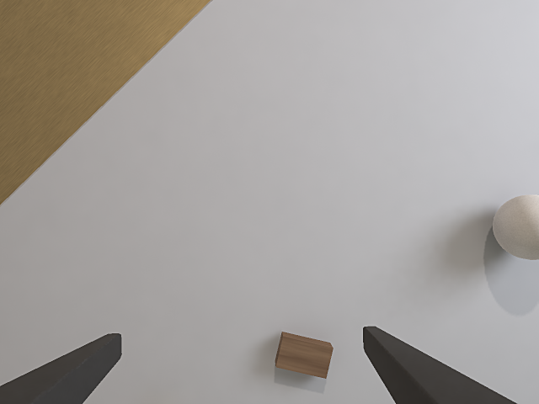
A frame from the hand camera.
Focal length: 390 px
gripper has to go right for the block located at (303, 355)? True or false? true
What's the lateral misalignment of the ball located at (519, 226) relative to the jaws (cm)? right by 16.6 cm
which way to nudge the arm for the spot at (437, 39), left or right right
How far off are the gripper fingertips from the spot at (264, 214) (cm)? 13.0 cm
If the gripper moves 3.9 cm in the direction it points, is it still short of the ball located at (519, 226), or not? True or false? true
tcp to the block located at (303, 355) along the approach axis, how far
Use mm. 110 mm
